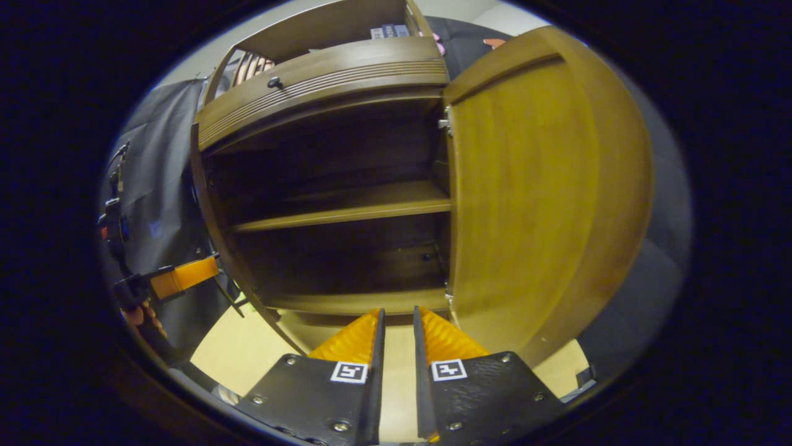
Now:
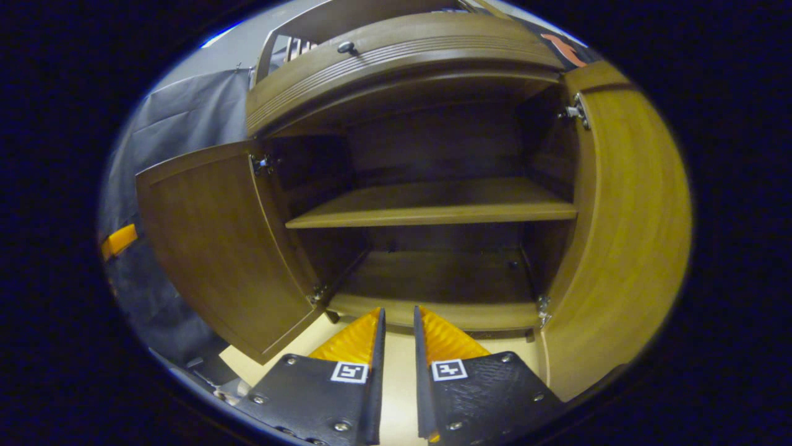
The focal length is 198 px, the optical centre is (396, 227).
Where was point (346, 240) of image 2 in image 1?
[279, 244]
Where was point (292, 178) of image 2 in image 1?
[232, 189]
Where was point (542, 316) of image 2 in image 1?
[448, 297]
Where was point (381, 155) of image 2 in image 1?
[306, 166]
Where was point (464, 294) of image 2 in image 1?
[384, 284]
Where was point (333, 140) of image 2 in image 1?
[267, 154]
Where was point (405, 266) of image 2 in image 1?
[332, 264]
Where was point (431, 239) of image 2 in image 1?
[354, 239]
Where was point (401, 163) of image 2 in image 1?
[323, 172]
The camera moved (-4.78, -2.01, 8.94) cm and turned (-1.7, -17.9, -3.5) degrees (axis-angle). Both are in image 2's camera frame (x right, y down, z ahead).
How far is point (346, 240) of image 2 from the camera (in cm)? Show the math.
In image 1: (279, 244)
Lens distortion: too large to triangulate
Depth by eye ≈ 61.8 cm
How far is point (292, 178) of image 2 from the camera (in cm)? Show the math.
In image 1: (232, 189)
Lens distortion: too large to triangulate
Depth by eye ≈ 39.4 cm
